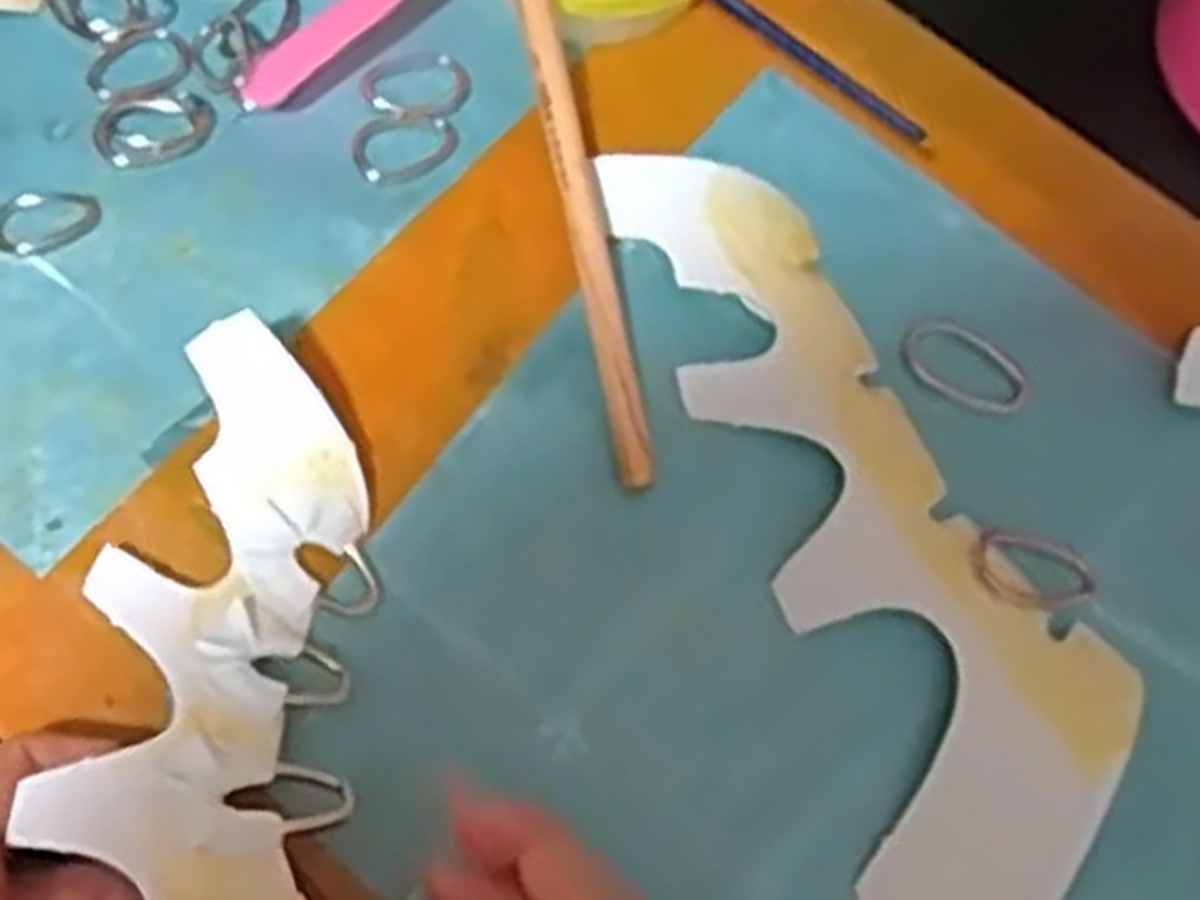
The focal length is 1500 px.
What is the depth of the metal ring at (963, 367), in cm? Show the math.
Opposite edges: (902, 335), (1027, 399)
Physical span: about 3.8 cm
Apparent span = sqrt((1027 - 902)^2 + (399 - 335)^2) = 140 px
Distance from the camera = focal length * physical span / apparent span = 1500 * 3.8 / 140 = 40.7 cm
